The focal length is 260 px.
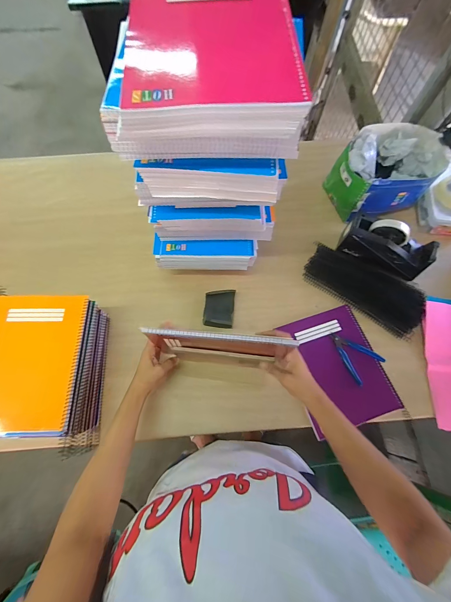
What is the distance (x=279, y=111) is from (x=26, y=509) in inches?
83.62

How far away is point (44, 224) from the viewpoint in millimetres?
746

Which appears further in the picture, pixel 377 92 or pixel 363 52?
pixel 363 52

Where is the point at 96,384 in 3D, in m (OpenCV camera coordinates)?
(-0.281, 0.181, 0.550)

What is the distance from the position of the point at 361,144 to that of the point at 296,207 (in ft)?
0.72

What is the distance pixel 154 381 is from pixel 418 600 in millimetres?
417

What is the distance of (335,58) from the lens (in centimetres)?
167.7

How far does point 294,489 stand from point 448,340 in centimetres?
64.2

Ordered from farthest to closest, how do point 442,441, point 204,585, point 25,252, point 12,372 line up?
point 442,441
point 25,252
point 12,372
point 204,585

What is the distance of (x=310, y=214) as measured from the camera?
78.6 cm

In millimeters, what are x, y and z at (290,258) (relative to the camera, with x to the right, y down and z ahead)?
(174, -115, 716)

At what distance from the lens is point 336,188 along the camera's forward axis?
0.75 meters

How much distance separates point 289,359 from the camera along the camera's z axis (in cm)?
47.4

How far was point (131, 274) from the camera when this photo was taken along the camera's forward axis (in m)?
0.70

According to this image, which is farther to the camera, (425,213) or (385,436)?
(385,436)

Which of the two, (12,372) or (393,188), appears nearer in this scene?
(12,372)

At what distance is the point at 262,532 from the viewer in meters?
0.20

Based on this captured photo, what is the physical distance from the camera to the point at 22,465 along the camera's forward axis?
5.041ft

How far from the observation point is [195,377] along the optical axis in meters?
0.60

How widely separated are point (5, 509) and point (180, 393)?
1614 mm

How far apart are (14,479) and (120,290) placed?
5.632 feet

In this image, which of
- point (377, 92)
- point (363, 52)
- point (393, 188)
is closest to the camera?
point (393, 188)

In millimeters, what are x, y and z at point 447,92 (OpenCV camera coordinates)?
(686, -649, 843)
